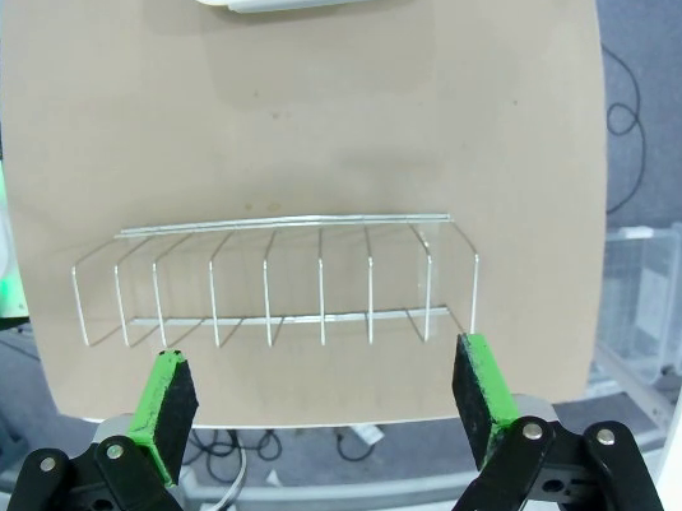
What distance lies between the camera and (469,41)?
0.363 metres

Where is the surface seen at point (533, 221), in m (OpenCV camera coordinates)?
(0.176, -0.031, 0.400)

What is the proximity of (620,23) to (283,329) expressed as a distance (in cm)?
142.6

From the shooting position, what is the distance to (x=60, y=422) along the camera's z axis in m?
1.466

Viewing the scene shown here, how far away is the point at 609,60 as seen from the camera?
117.6 centimetres

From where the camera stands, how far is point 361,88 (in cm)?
37.4

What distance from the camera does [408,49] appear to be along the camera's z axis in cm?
36.5

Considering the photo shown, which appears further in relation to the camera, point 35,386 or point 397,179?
point 35,386

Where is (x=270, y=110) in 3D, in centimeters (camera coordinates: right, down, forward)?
(-5.9, -12.3, 37.8)

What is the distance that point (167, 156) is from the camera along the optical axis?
38.6 cm

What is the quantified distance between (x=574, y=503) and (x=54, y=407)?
72.59 inches

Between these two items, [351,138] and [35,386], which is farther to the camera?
[35,386]

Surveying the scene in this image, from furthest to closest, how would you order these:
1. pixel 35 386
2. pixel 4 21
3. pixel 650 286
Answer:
pixel 35 386, pixel 650 286, pixel 4 21

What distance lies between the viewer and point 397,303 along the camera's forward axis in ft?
1.368

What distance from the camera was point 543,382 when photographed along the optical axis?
0.439 m

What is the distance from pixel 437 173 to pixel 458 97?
6.9cm

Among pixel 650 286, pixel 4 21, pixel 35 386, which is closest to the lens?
pixel 4 21

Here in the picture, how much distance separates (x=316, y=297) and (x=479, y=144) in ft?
0.650

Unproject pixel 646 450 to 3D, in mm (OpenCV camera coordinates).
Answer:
(1249, 795, 1481)

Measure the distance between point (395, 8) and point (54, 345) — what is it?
0.477 m

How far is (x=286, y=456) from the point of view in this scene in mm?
1504

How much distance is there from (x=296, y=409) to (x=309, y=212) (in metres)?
0.196

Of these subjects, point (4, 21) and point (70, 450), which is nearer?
point (4, 21)
